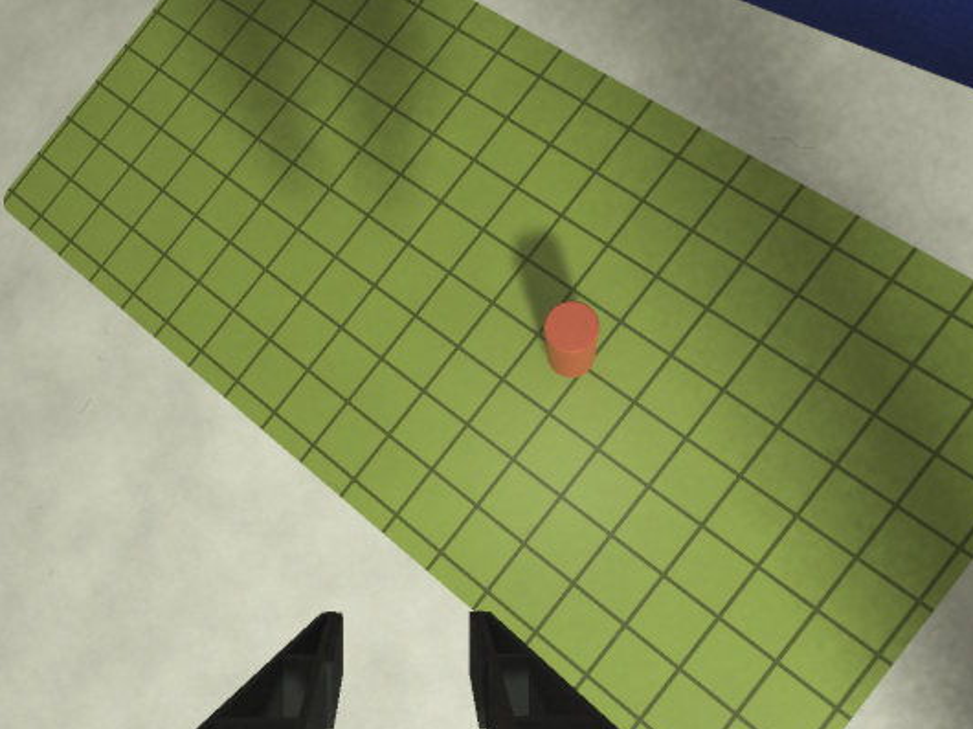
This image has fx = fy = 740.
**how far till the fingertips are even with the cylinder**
155 mm

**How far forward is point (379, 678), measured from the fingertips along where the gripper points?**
178 mm

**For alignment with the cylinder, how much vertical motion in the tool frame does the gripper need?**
up 65 mm

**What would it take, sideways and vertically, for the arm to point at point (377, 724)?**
left 14 mm / down 122 mm

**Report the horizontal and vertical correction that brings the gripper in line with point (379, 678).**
left 13 mm / down 101 mm

